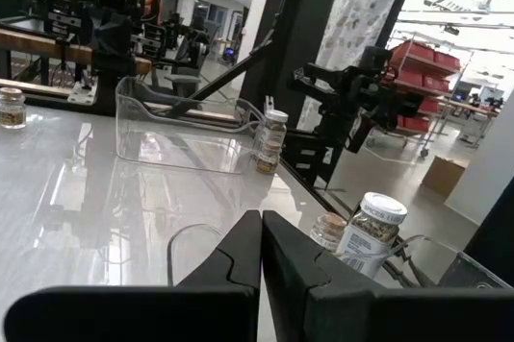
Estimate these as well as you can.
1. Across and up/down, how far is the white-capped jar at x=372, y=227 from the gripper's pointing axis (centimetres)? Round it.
Go 13 cm right and 11 cm down.
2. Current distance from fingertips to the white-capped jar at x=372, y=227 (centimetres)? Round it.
That's about 25 cm.
